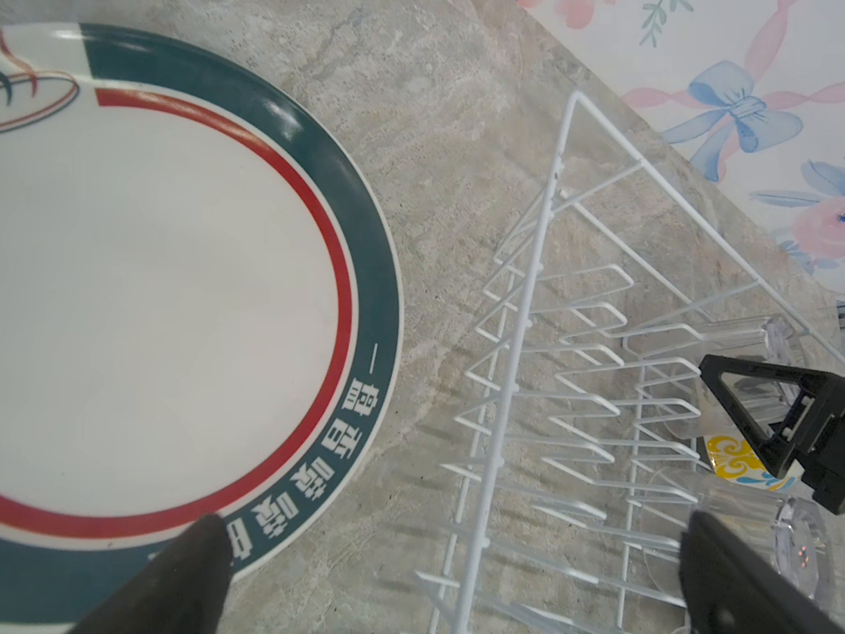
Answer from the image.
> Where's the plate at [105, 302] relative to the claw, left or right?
left
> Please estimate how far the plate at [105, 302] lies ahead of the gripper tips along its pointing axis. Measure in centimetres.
10.4
